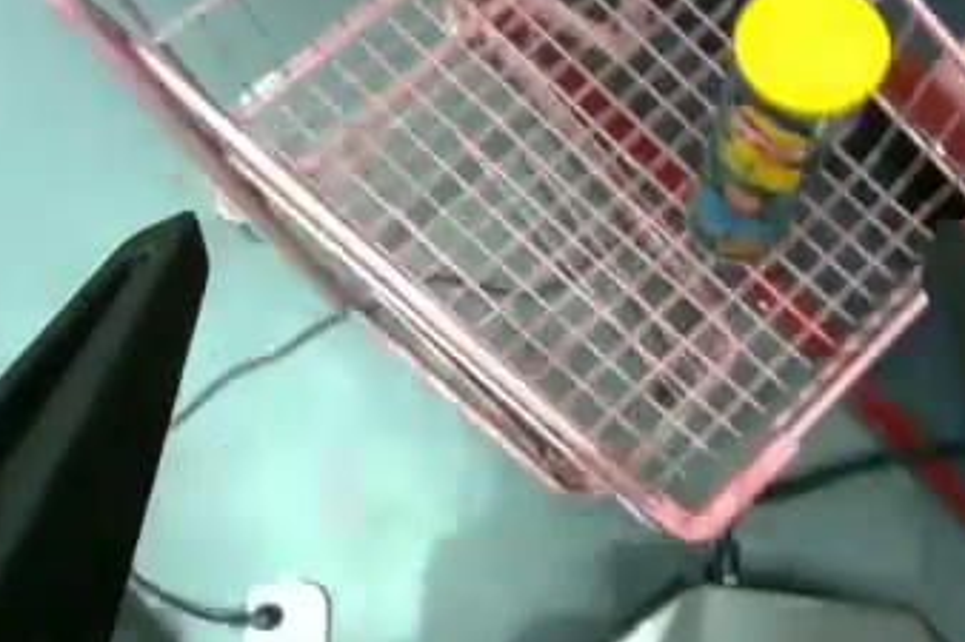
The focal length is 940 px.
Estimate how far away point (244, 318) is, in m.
1.227
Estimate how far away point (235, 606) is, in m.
1.162
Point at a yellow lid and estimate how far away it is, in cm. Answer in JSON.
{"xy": [809, 35], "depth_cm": 42.8}
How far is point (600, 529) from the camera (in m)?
1.157
